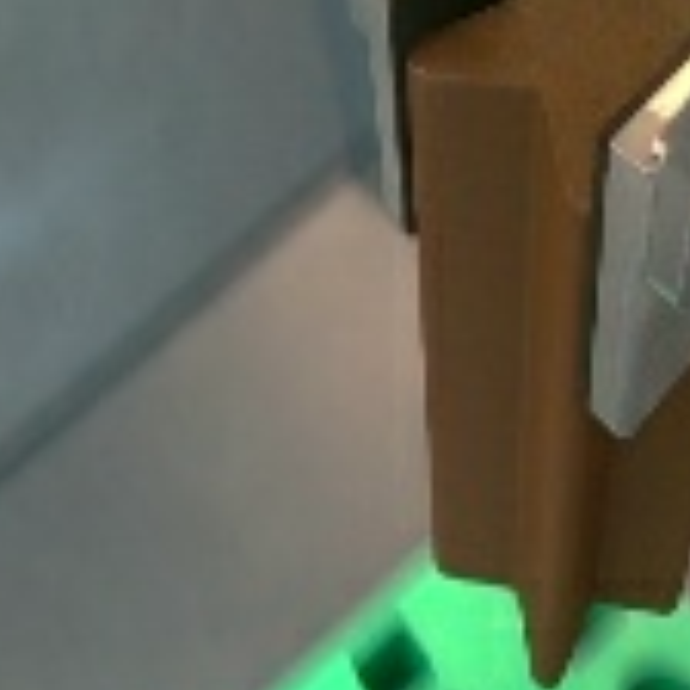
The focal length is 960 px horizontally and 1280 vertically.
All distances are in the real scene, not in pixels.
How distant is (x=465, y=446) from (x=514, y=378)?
0.65 inches

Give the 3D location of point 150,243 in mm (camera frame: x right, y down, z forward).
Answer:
(-107, -41, 568)

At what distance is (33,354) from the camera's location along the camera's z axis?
21.32 inches

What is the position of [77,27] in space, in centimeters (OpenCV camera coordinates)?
(-13.3, -11.9, 52.4)

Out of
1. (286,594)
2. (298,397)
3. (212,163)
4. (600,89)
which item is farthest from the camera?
(212,163)

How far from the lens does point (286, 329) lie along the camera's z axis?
560 mm

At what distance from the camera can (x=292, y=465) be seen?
1.683 feet

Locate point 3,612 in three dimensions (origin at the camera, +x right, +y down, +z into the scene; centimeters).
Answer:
(-16.7, 10.0, 49.1)

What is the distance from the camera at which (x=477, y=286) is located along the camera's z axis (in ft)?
0.496

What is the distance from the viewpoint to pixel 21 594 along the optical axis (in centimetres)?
49.6

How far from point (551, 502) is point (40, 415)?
437 millimetres

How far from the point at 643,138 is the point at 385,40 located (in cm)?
4.2

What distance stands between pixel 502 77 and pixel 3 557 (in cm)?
43.7

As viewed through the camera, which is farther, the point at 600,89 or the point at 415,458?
the point at 415,458

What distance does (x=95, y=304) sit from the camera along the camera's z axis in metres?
0.556

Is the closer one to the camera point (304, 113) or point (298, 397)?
point (298, 397)

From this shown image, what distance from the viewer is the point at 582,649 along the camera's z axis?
38.6 cm

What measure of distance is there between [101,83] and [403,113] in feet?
1.390

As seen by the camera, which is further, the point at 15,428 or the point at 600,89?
the point at 15,428

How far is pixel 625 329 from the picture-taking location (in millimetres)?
123

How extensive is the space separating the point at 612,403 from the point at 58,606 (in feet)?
1.345

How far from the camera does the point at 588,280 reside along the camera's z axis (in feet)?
0.410

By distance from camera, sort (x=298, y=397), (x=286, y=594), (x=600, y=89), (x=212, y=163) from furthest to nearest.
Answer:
(x=212, y=163)
(x=298, y=397)
(x=286, y=594)
(x=600, y=89)
